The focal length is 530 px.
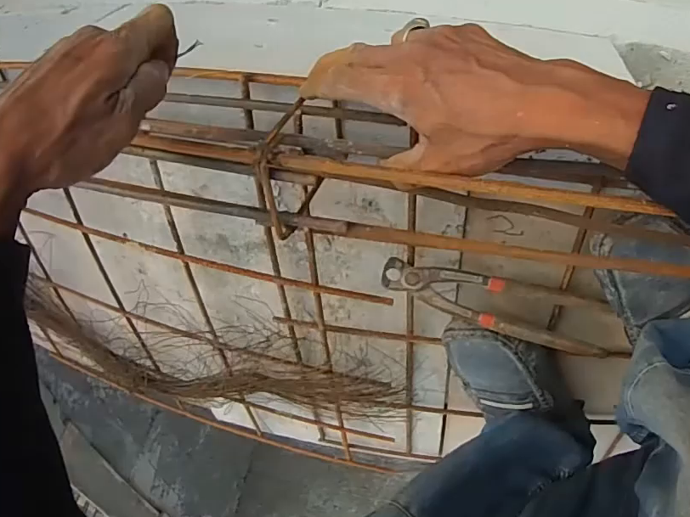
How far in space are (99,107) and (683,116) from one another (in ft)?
0.932

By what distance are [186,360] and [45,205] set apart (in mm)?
261

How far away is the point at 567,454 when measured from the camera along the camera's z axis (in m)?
0.472

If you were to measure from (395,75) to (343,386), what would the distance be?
412mm

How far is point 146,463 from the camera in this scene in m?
2.024

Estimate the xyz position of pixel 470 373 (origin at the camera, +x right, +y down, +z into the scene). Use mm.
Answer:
(122, 119, 515)

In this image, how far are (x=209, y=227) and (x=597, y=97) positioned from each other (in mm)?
411

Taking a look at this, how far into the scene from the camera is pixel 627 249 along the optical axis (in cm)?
36.5

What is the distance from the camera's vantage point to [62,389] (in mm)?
1448

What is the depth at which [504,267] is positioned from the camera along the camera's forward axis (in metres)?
0.474

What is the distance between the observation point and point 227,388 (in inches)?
27.00

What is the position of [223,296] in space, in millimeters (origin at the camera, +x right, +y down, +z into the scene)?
(-142, 47, 596)

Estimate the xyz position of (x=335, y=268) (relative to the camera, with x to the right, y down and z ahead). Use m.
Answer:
(-0.009, 0.010, 0.524)

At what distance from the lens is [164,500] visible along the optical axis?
2.191 meters

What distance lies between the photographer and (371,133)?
0.398 m

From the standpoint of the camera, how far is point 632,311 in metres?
0.387
